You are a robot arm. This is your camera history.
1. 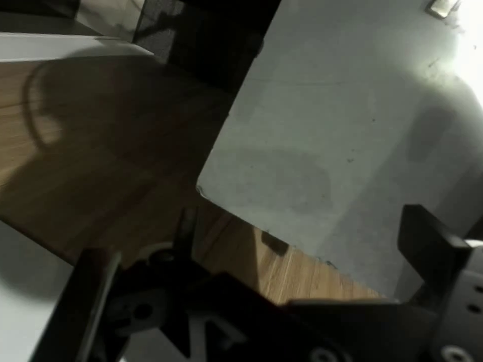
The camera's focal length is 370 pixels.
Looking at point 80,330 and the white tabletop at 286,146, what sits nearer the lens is point 80,330.
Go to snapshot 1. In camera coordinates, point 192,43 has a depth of 116 centimeters.
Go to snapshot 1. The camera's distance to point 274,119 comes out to 20 centimeters.
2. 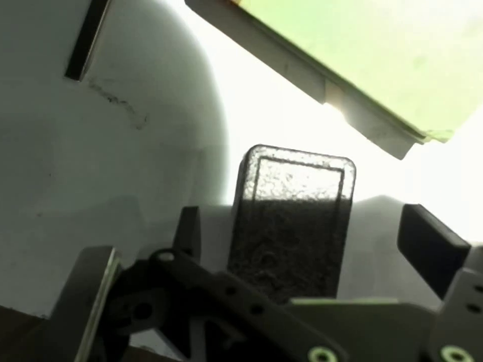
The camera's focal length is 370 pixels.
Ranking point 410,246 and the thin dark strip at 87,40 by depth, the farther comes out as the thin dark strip at 87,40.
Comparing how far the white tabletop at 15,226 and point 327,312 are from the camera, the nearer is point 327,312.
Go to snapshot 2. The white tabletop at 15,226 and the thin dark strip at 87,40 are 11 centimeters apart.
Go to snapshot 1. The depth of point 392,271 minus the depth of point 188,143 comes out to -51 centimeters.
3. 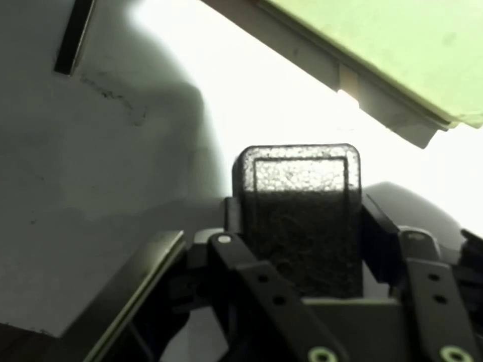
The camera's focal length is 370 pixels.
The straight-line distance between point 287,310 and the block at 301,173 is 9 centimeters.
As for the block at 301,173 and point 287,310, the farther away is the block at 301,173.
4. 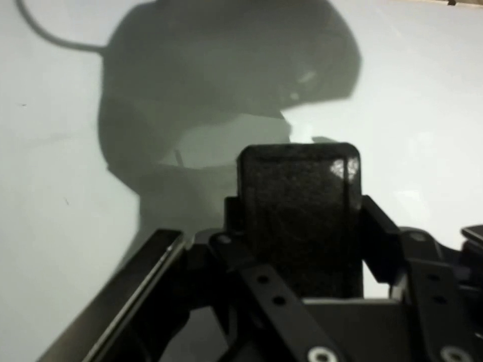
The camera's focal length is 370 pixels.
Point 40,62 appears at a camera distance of 35 centimeters.
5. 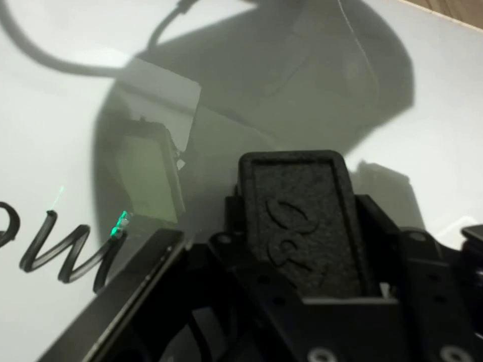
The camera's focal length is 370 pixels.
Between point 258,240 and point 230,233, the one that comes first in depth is point 230,233.
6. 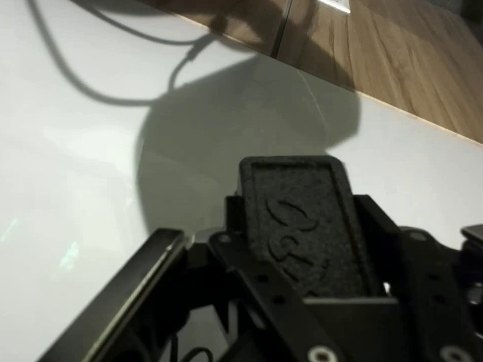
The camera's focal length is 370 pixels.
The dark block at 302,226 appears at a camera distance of 15 centimeters.
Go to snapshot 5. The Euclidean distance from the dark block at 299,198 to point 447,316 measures 9 centimeters.
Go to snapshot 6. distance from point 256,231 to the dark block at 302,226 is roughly 2 centimeters
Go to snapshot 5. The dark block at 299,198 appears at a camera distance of 16 centimeters.
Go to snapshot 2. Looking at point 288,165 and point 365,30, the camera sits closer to point 365,30.
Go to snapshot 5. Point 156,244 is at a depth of 12 centimeters.
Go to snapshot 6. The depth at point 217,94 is 44 centimeters.
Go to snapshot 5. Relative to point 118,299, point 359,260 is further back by 5 centimeters.
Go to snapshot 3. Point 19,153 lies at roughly 19 centimeters from the camera.
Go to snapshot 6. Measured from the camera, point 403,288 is 10 centimeters away.
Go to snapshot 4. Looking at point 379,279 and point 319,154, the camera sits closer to point 379,279.
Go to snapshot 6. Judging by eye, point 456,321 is 8 centimeters from the camera.
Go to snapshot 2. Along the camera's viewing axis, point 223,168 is 20 centimeters out.
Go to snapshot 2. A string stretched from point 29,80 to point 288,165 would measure 16 centimeters.
